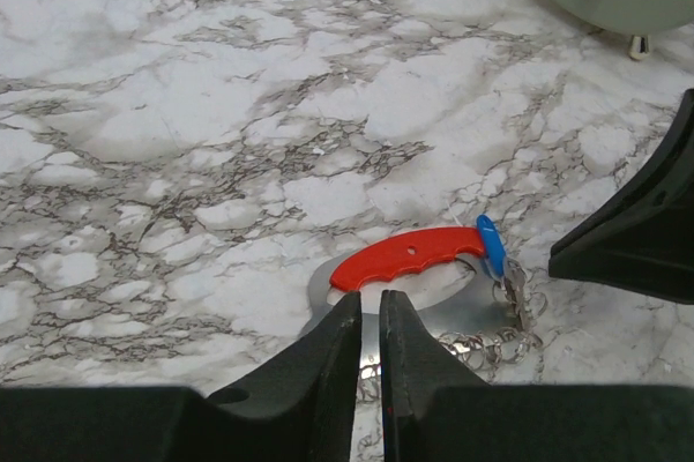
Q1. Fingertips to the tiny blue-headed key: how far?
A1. 22.0 centimetres

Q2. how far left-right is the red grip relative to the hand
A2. right: 2.3 centimetres

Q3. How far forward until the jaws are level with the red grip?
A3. 12.8 centimetres

